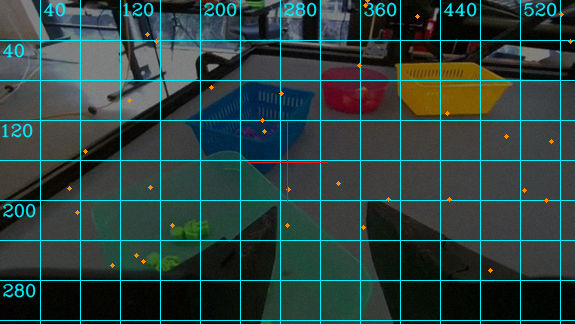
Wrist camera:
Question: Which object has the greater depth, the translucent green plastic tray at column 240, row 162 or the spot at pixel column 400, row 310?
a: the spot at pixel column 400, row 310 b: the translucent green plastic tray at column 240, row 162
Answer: b: the translucent green plastic tray at column 240, row 162

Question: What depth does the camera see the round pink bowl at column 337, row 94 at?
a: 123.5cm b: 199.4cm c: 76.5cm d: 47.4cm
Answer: d: 47.4cm

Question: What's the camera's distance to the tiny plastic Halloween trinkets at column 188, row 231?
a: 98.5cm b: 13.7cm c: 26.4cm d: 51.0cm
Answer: c: 26.4cm

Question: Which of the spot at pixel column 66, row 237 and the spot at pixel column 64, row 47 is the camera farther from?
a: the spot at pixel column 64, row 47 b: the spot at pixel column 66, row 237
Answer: a: the spot at pixel column 64, row 47

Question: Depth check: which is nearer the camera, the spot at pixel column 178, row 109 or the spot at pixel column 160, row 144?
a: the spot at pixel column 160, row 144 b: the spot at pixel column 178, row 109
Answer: a: the spot at pixel column 160, row 144

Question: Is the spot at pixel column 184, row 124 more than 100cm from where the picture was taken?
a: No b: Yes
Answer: a: No

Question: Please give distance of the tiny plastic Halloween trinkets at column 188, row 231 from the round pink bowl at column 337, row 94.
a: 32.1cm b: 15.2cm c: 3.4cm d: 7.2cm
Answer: a: 32.1cm

